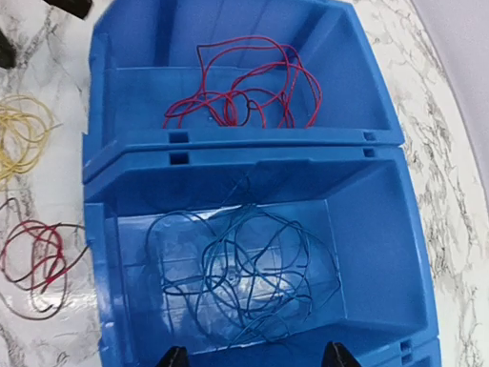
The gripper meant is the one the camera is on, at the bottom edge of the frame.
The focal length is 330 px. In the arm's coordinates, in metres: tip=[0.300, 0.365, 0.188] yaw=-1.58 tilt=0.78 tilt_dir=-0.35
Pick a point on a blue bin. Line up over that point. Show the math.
Blue bin: at (144, 64)
Going straight down, the gripper lands at: (189, 312)
Offset right in the picture ≈ -0.057 m
Offset up in the picture ≈ 0.233 m
Picture right, in the arm's axes = (cos(yaw), sin(yaw)) = (cos(-1.58), sin(-1.58)) = (-0.009, -1.000)
Picture up, in the arm's axes = (-sin(yaw), cos(yaw)) = (1.000, -0.009)
Move = offset right · picture right + offset up · picture up = -0.057 · (-0.009, -1.000) + 0.233 · (1.000, -0.009) = (0.234, 0.055) m
Target = tip + move = (0.300, 0.365) + (0.234, 0.055) = (0.534, 0.420) m
Distance to move = √(0.234² + 0.055²) = 0.240 m
Lined up to begin with (within 0.02 m)? 0.240 ≥ 0.02, so no
